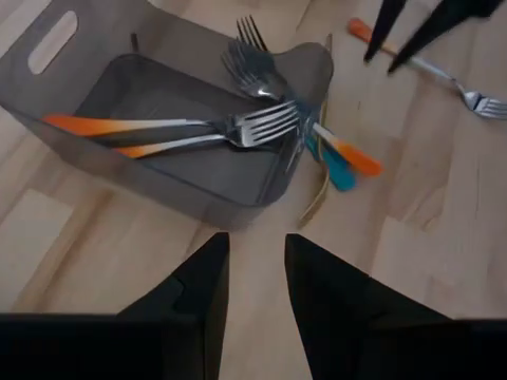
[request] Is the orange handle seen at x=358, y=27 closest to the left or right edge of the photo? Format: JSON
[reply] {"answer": "right"}
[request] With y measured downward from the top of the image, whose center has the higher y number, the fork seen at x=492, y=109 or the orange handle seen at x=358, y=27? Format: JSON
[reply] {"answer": "the fork"}
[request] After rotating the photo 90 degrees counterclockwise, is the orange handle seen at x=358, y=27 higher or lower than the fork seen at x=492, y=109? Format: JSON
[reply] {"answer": "lower"}
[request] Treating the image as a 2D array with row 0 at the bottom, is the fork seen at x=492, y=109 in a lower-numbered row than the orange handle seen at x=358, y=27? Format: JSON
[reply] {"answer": "yes"}
